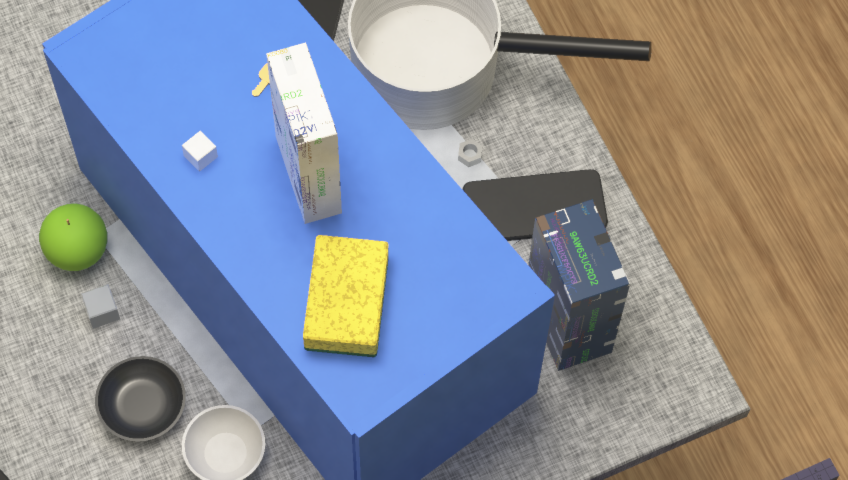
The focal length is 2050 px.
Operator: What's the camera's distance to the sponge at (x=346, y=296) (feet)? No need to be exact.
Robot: 6 feet.
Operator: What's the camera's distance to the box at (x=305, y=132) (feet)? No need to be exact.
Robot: 6 feet.
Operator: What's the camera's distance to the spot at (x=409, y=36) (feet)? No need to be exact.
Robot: 8 feet.
